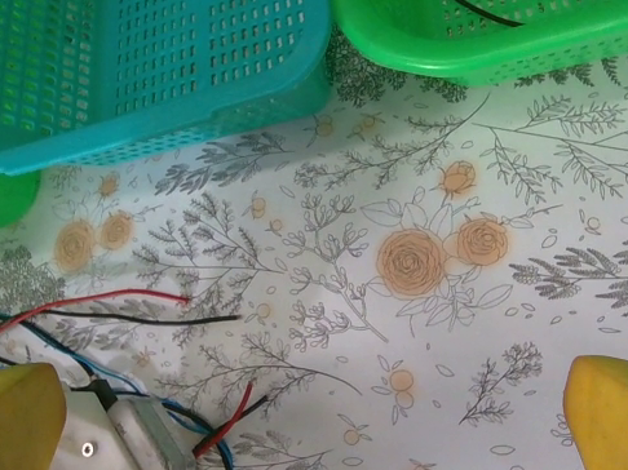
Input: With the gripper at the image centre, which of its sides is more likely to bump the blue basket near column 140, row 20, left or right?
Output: Left.
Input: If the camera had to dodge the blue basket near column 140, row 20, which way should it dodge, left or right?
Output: Right.
